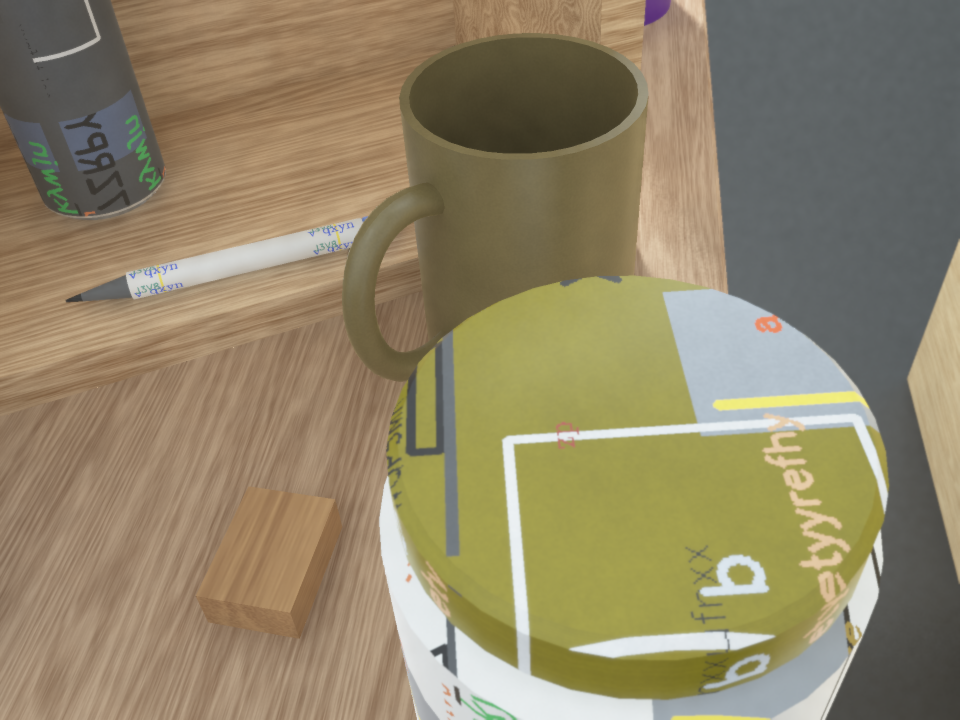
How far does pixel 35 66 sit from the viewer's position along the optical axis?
35.4cm

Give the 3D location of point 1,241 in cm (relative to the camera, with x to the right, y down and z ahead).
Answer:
(-19.9, -4.9, 40.0)

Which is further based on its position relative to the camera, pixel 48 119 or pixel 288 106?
pixel 288 106

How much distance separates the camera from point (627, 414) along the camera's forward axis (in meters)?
0.151

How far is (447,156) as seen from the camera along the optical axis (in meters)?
0.271

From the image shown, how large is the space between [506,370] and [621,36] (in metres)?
0.227

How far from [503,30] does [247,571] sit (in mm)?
270

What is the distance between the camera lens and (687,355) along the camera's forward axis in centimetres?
15.9

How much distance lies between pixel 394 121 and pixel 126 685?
0.911 ft

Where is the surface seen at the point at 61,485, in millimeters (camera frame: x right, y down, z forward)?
(-143, 43, 328)

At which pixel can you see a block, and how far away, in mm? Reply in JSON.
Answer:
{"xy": [271, 562], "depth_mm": 284}

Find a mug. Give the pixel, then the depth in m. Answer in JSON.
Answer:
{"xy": [503, 198], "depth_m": 0.273}

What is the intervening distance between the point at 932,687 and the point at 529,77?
0.889m

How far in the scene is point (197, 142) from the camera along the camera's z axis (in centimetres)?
44.7

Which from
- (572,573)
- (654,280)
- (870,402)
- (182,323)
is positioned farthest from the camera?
(870,402)

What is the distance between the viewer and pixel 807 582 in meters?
0.128

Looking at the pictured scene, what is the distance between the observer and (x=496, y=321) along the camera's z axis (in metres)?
0.167

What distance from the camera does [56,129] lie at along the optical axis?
14.65 inches

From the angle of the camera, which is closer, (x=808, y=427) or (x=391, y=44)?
(x=808, y=427)
